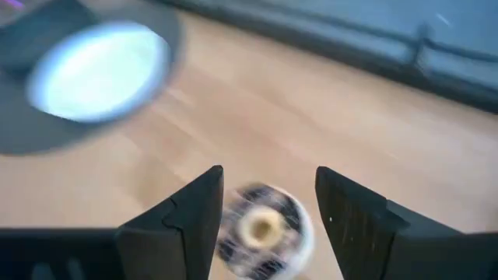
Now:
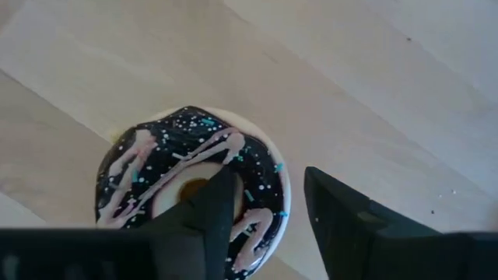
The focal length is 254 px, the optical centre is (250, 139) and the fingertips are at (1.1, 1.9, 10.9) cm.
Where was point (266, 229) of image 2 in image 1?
[295, 240]
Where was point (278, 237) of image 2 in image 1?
[304, 246]
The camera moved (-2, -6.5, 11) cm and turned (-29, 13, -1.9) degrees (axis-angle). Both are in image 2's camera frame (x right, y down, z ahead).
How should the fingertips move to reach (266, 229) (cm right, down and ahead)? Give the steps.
Match in image 1: (295, 240)
Lens distortion: small
With the camera's turn undone = (295, 240) rotated by (29, -13, 1.9) degrees = (234, 106)
Parallax in y = 106 - 229 = -123 px
Pixels from centre = 106 - 139 = -33 px
Depth = (focal length * move down - pixels from centre * move ahead) / parallax = (254 * (-6.5) - (-33) * 11) / (-123) = (-1651 - (-363)) / (-123) = -1288 / (-123) = 10.5 cm
Right of the camera = (x - centre x) * depth / focal length = (266 - 250) * 10.5 / 254 = 0.7 cm
Down from the camera = (y - centre y) * depth / focal length = (229 - 139) * 10.5 / 254 = 3.7 cm
From the fingertips = (right, down, depth) - fingertips = (0.7, 3.7, 10.5) - (1.1, 1.9, 10.9) = (-0.4, 1.8, -0.4) cm
Between the fingers? maybe
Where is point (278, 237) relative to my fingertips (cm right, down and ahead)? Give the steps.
Match in image 1: (304, 246)
Lens distortion: small
With the camera's turn undone = (304, 246) rotated by (29, -13, 1.9) degrees = (241, 111)
Parallax in y = 111 - 237 = -126 px
Pixels from centre = 111 - 139 = -28 px
Depth = (focal length * move down - pixels from centre * move ahead) / parallax = (254 * (-6.5) - (-28) * 11) / (-126) = (-1651 - (-308)) / (-126) = -1343 / (-126) = 10.7 cm
Right of the camera = (x - centre x) * depth / focal length = (278 - 250) * 10.7 / 254 = 1.2 cm
Down from the camera = (y - centre y) * depth / focal length = (237 - 139) * 10.7 / 254 = 4.1 cm
From the fingertips = (right, down, depth) - fingertips = (1.2, 4.1, 10.7) - (1.1, 1.9, 10.9) = (0.1, 2.2, -0.2) cm
Between the fingers? no
